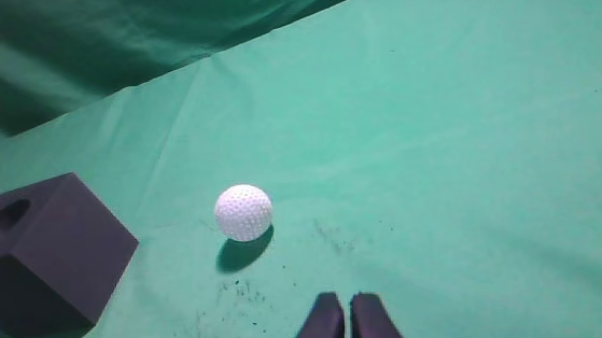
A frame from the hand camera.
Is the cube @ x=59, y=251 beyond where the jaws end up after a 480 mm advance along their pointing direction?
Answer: nope
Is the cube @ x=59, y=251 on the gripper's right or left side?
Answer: Aligning the TCP with the cube @ x=59, y=251 requires a shift to the left.
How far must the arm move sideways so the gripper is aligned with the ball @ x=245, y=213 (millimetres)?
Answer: Centering the tool tip on the ball @ x=245, y=213 calls for a sideways translation of 61 mm to the left.
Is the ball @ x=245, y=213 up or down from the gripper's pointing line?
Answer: In the end effector's frame, the vertical direction toward the ball @ x=245, y=213 is down.
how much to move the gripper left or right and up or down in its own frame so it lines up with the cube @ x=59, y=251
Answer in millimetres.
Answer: The sideways and vertical offset from the gripper's axis to the cube @ x=59, y=251 is 188 mm to the left and 122 mm down.
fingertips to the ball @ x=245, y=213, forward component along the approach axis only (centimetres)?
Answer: The approach-axis offset between the TCP and the ball @ x=245, y=213 is 21.0 cm.
